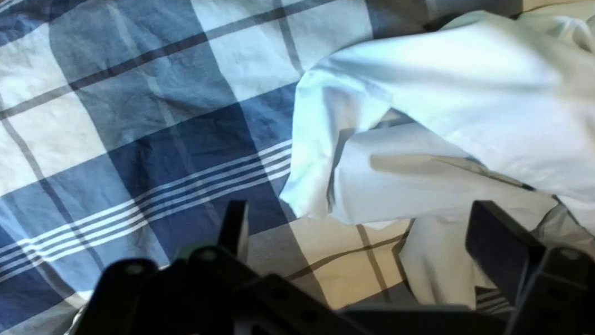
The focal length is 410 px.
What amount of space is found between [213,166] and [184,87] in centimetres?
9.3

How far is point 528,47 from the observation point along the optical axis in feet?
1.184

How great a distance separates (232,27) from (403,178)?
0.739 ft

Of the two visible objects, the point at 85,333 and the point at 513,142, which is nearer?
the point at 85,333

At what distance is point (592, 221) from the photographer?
0.415 m

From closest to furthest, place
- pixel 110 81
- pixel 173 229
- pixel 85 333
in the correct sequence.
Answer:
pixel 85 333
pixel 110 81
pixel 173 229

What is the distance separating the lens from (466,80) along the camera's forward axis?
370 mm

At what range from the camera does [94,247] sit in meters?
0.484

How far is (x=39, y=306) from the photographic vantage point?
510 mm

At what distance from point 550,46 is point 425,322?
363mm

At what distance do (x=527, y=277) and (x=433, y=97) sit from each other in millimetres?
273

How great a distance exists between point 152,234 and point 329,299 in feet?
0.799

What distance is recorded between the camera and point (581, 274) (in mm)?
110

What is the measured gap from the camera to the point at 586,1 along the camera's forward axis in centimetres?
39.7

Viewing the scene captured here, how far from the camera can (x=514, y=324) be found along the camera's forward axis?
0.081 meters

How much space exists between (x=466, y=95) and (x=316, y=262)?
0.875 feet

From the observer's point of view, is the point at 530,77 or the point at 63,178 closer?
the point at 530,77

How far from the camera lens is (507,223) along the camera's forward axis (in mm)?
138

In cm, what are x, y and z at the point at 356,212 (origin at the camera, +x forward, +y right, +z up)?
(43.2, 6.2, -4.7)

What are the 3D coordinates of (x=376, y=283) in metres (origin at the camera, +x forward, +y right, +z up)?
(0.541, 0.103, -0.152)

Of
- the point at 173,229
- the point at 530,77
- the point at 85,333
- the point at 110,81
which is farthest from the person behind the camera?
the point at 173,229

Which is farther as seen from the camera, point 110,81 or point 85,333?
point 110,81

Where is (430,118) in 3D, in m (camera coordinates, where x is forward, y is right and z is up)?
(0.380, 0.121, 0.044)
